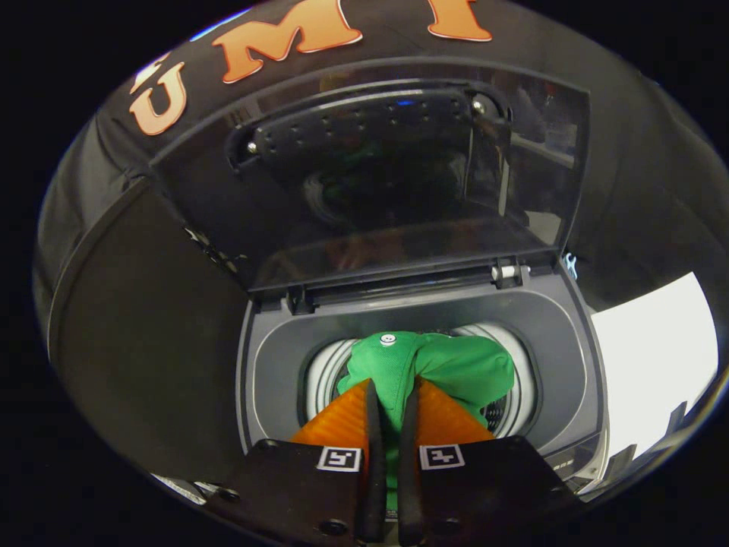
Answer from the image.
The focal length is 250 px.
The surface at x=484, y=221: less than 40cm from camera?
yes

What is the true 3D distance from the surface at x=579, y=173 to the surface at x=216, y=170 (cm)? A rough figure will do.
That's roughly 34cm.

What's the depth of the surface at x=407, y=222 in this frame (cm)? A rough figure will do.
The camera is 21cm from the surface at x=407, y=222.

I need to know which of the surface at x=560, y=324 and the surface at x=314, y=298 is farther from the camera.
That would be the surface at x=314, y=298.

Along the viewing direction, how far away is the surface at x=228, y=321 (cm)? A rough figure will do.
Looks like 29cm.

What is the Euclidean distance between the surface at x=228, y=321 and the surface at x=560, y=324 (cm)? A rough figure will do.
Roughly 41cm in a straight line.

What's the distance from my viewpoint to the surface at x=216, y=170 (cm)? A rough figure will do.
The depth is 17cm.

